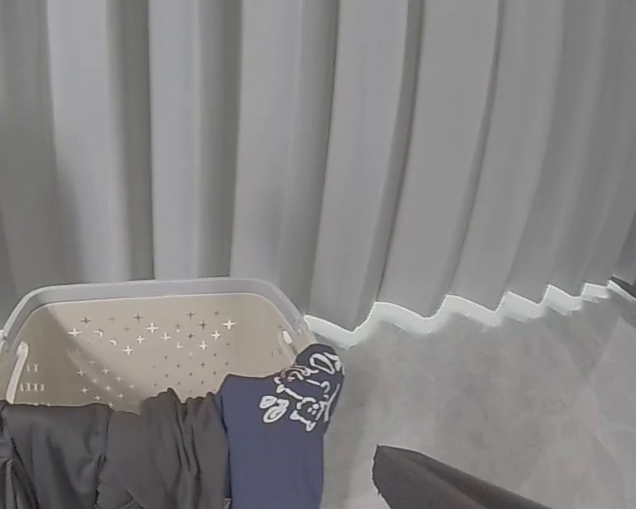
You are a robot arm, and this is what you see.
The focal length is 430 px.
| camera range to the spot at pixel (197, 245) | 0.89 m |
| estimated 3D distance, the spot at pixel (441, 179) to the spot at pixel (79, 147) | 0.85 m |
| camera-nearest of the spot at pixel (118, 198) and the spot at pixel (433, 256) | The spot at pixel (118, 198) |
